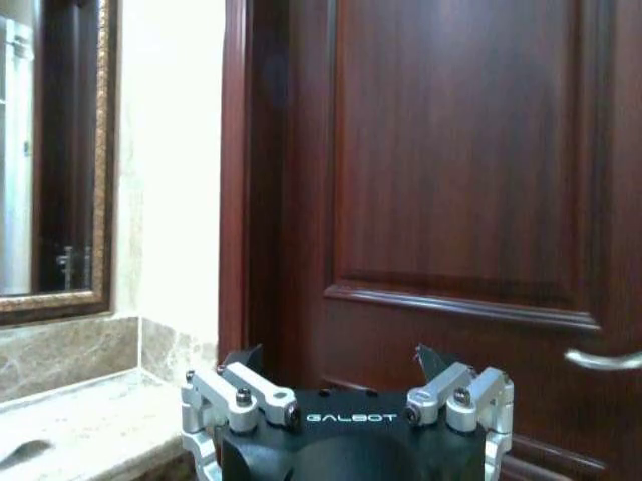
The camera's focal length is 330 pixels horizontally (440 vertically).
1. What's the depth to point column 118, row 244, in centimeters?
Its depth is about 86.3 cm.
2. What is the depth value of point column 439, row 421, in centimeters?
It's roughly 12.5 cm from the lens.
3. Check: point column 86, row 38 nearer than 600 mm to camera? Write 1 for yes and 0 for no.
0
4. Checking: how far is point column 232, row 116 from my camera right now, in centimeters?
Somewhere near 66.8 cm.
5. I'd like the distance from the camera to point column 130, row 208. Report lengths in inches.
That's 35.2 in.
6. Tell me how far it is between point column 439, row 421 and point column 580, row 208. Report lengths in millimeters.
Estimated: 431 mm.
